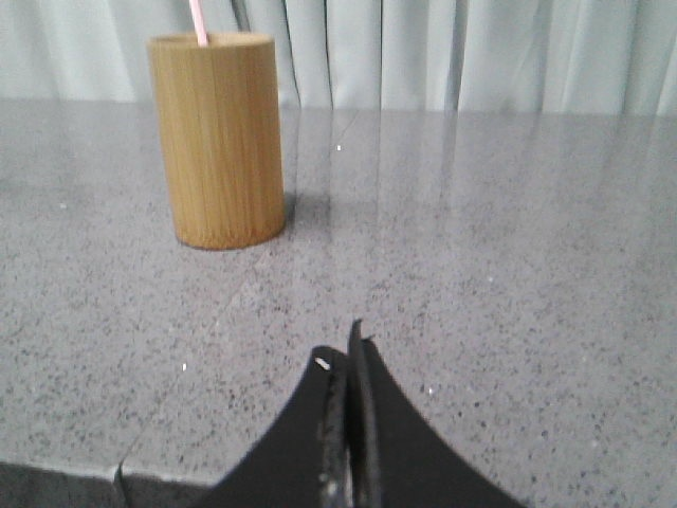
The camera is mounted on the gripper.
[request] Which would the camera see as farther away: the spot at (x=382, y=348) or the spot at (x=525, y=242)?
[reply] spot at (x=525, y=242)
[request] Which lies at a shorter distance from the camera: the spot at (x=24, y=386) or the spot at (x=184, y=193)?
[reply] spot at (x=24, y=386)
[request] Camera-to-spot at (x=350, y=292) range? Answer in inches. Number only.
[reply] 12.0
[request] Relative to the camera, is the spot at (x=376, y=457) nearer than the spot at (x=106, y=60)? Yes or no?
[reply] Yes.
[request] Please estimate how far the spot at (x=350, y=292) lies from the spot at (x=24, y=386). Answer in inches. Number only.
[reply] 6.6
